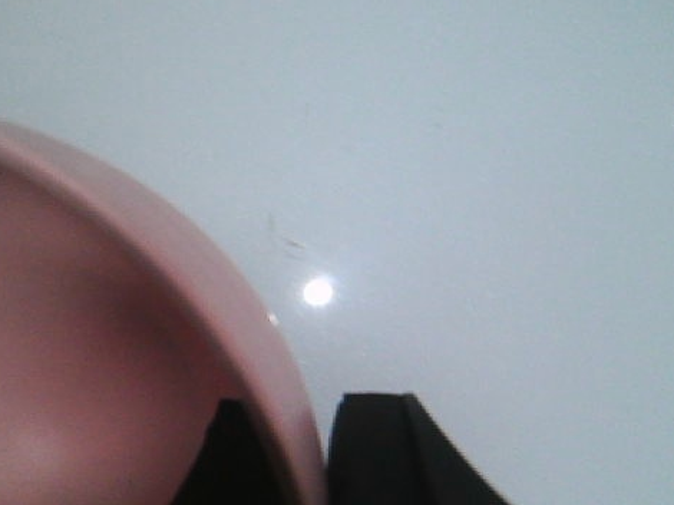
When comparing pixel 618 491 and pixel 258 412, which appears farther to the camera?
pixel 618 491

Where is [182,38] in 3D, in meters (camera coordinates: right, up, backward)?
(-0.106, 0.147, -0.482)

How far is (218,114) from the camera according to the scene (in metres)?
0.45

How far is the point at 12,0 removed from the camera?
1.603ft

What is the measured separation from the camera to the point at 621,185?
1.448ft

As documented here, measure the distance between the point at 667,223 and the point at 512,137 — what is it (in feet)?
0.34

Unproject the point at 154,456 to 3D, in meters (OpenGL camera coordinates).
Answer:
(-0.038, -0.043, -0.146)

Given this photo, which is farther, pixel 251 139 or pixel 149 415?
pixel 251 139

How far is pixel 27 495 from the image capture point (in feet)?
0.47

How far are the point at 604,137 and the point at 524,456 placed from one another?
225 mm

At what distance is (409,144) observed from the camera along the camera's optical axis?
44.7 cm

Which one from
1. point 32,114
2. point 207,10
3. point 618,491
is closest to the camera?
point 618,491

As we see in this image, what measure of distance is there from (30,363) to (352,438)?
0.08 m

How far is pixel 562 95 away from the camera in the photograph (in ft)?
1.58

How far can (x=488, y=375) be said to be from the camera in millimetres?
365

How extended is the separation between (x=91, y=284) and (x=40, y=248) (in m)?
0.01

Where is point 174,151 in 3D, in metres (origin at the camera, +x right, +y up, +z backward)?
(-0.100, 0.062, -0.428)

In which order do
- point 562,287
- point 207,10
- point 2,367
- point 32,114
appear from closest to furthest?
point 2,367, point 562,287, point 32,114, point 207,10

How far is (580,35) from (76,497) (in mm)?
482

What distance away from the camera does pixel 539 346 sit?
14.82 inches

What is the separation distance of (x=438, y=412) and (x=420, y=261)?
89mm

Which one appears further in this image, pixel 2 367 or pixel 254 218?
pixel 254 218

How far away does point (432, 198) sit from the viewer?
424mm
